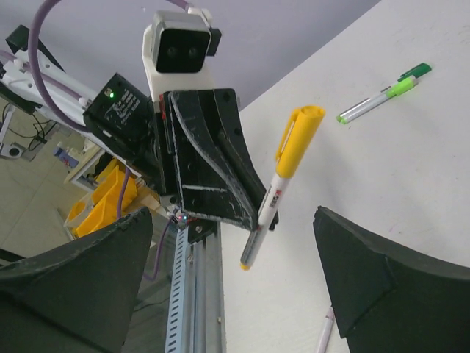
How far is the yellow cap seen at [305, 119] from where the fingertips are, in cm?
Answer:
5.9 cm, roughly.
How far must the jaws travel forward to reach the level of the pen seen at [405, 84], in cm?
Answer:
Approximately 27.7 cm.
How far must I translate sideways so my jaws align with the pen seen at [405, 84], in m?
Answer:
It comes to 0.241 m to the right.
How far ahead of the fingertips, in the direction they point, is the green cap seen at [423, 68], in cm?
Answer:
29.4 cm in the pointing direction.
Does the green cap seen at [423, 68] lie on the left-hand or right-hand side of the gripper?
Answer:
Right, as far as I can tell.
